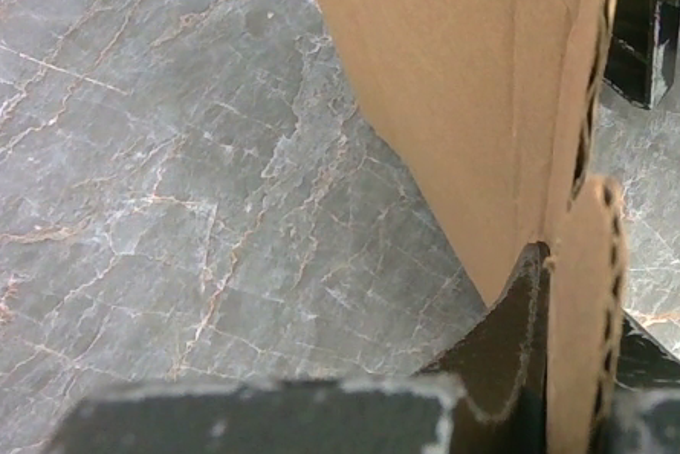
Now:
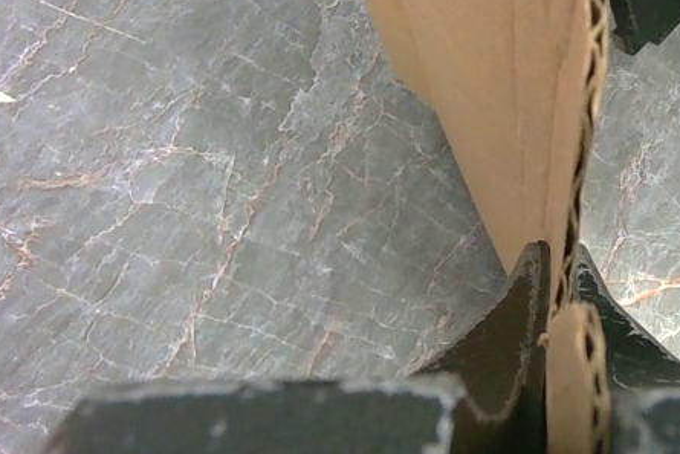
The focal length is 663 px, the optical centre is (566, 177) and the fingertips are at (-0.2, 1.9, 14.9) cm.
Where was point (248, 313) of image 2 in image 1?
[232, 362]
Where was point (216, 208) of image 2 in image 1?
[198, 257]
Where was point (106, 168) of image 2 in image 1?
[86, 221]
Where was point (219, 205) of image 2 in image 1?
[201, 254]
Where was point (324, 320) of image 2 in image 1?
[309, 367]
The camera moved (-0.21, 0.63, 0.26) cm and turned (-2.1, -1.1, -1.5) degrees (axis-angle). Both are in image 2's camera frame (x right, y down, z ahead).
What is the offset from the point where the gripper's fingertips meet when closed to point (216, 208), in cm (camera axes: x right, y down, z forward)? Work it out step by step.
Same point in image 1: (198, 257)
Lens distortion: small, but the shift is too small to rely on once the turn is undone
Estimated depth ≈ 26.3 cm
Right of the camera = (x - centre x) * depth / focal length = (216 - 566) * 26.3 / 663 = -13.9 cm
Down from the camera = (y - centre y) * depth / focal length = (208 - 177) * 26.3 / 663 = 1.2 cm
From the fingertips = (right, down, depth) - fingertips = (-13.9, 1.2, 26.3) - (-0.2, 1.9, 14.9) = (-13.7, -0.7, 11.4) cm
Would closing now pinch that exact spot? no
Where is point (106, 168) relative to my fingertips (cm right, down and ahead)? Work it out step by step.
Same point in image 1: (86, 221)
Lens distortion: small
With the camera's turn undone = (86, 221) rotated by (2.1, 1.1, 1.5) degrees = (105, 184)
Disparity in y = 184 - 168 = 16 px
Pixels from centre = 184 - 177 = 7 px
Depth = (focal length * move down - pixels from centre * move ahead) / disparity = (663 * 0.63 - 7 * 0.26) / 16 = (417.69 - 1.82) / 16 = 415.87 / 16 = 26.0 cm
Right of the camera ≈ -18.3 cm
Down from the camera ≈ -0.3 cm
From the fingertips = (right, down, depth) - fingertips = (-18.3, -0.3, 26.0) - (-0.2, 1.9, 14.9) = (-18.1, -2.2, 11.1) cm
Would closing now pinch that exact spot? no
